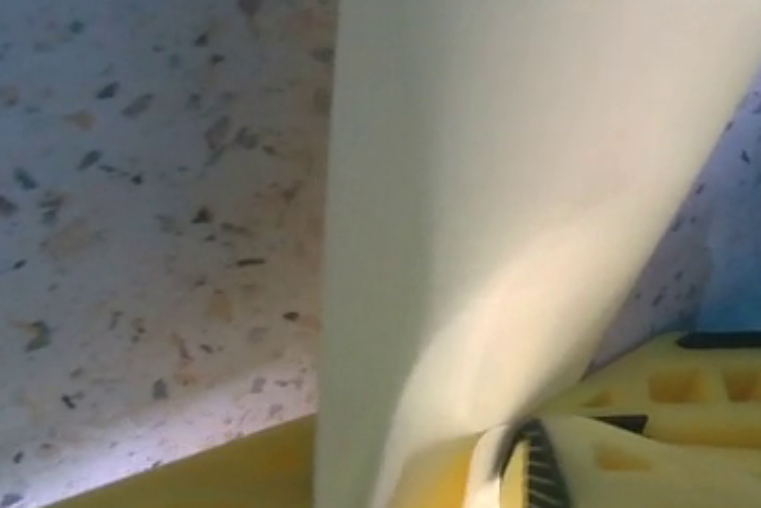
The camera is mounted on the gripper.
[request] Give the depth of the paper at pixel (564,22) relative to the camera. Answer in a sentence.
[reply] From the lens, the paper at pixel (564,22) is about 10 centimetres away.
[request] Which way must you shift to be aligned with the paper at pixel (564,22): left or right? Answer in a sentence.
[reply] In this image, the paper at pixel (564,22) sits on the gripper's right.
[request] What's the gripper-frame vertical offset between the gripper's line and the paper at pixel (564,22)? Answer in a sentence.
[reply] According to the wrist camera, the paper at pixel (564,22) sits relative to the claw's center line at 4 centimetres up.
